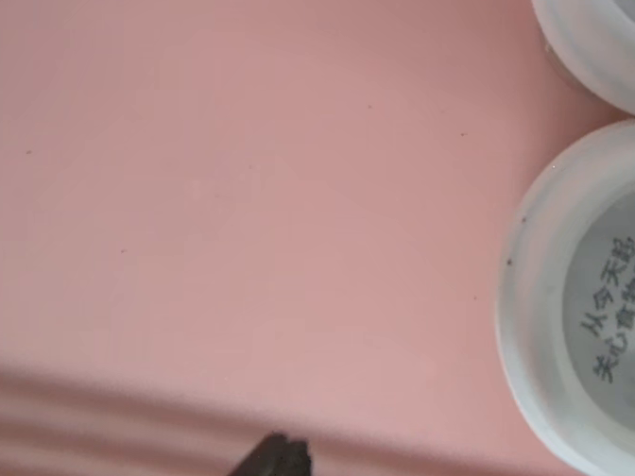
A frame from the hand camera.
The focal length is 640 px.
The spot at 200,53 lies at roughly 0.213 meters from the camera.
The spot at 335,297 sits 0.213 meters from the camera.
The spot at 79,370 has a depth from the camera of 0.229 meters.
Judging by eye, the spot at 159,134 is 0.218 meters from the camera.
The camera sees the spot at 625,189 at a depth of 0.121 meters.
A straight line from the spot at 382,93 to the spot at 159,134 would be 0.069 meters long.
The estimated depth of the spot at 149,386 from the camera is 0.226 meters.
In this image, the depth of the spot at 382,93 is roughly 0.204 meters.
